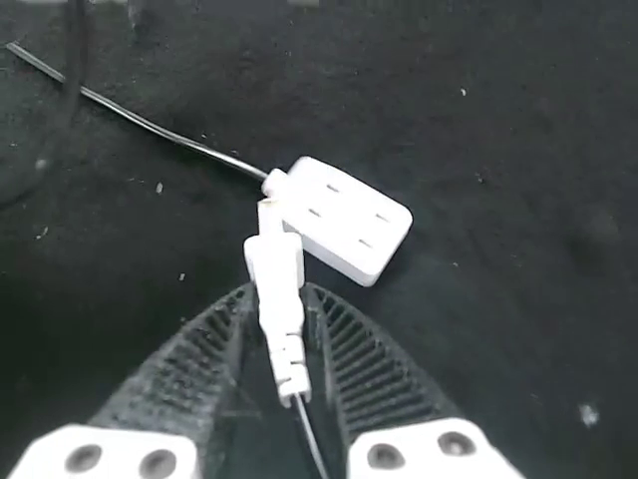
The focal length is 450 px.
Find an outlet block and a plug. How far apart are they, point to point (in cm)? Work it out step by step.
Outlet block: pixel (344, 219), depth: about 16.1 cm
Plug: pixel (271, 261), depth: about 12.6 cm
Gap in the image plane: about 2.6 cm
Depth gap = 16.1 - 12.6 = 3.5 cm
Total distance = sqrt(gap in the image plane^2 + depth gap^2) = sqrt(2.6^2 + 3.5^2) = 4.4 cm
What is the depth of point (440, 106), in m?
0.200
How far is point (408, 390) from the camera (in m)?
0.089
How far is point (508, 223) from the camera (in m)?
0.184
